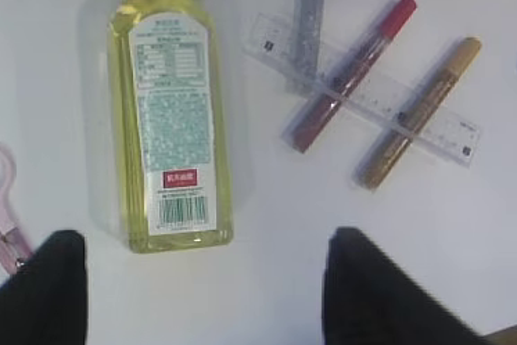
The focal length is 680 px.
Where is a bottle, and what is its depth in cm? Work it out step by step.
Location: (173, 178)
Edges: (111, 76), (218, 67)
Size in the image = √((218 - 111)² + (76 - 67)²) = 107 px
Physical size ≈ 6.0 cm
Distance = focal length · physical size / size in the image = 680 · 6.0 / 107 = 38.1 cm
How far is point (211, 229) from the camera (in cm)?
36.1
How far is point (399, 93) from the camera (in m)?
0.453
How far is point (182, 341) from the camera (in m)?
0.410
